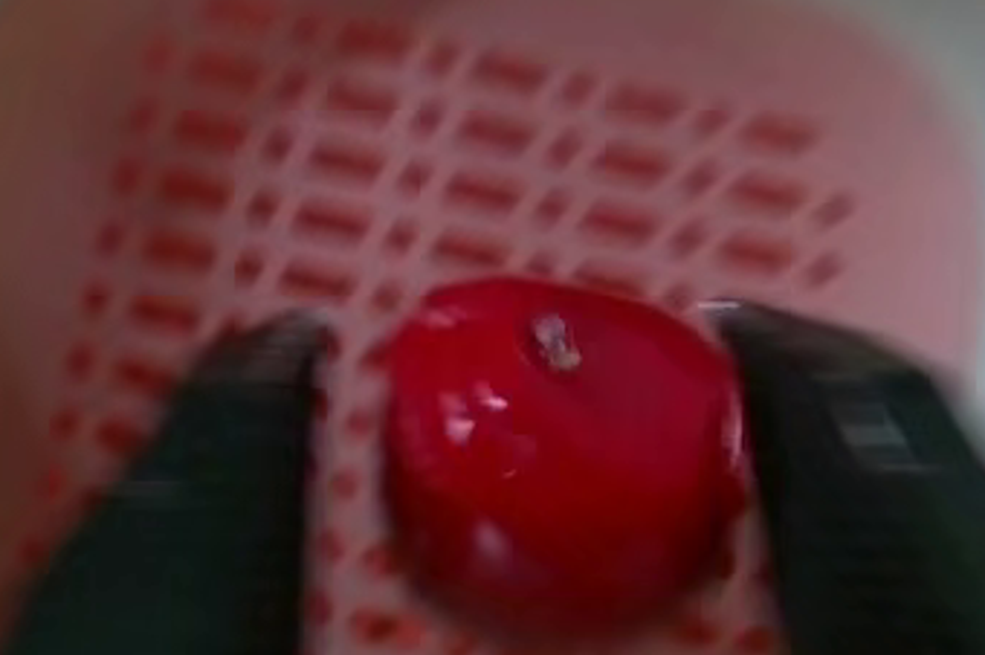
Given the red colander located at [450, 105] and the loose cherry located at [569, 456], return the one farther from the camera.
the red colander
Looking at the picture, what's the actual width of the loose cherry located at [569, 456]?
approx. 2.8 centimetres
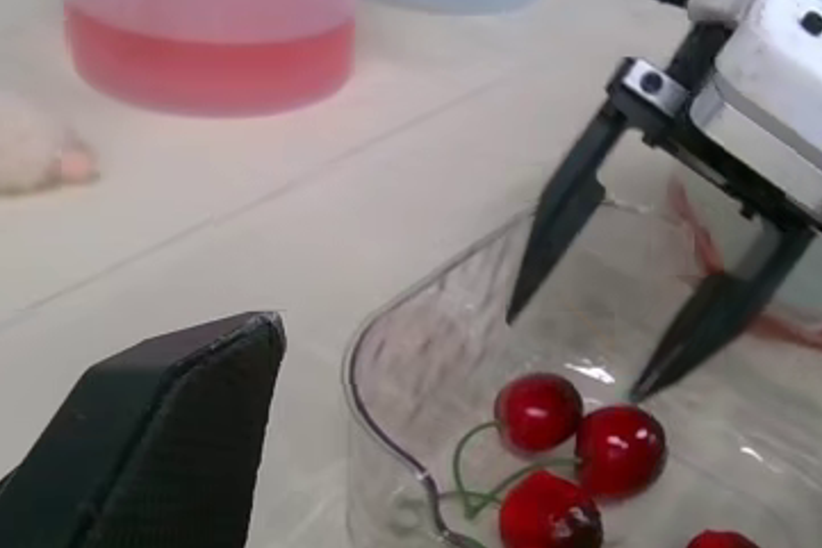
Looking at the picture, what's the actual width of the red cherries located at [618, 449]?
approx. 2.8 centimetres
